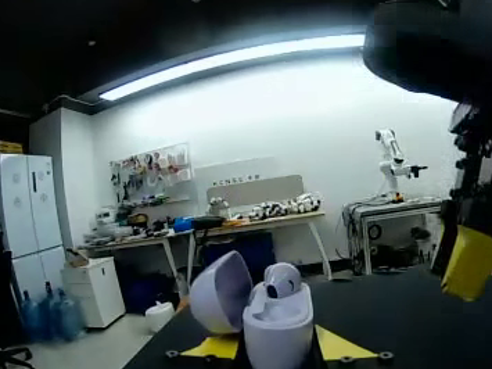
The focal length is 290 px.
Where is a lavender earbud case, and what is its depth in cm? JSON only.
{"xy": [277, 357], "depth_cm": 9.3}
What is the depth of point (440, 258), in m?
0.172
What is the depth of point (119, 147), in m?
3.290
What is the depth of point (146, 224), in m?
3.239
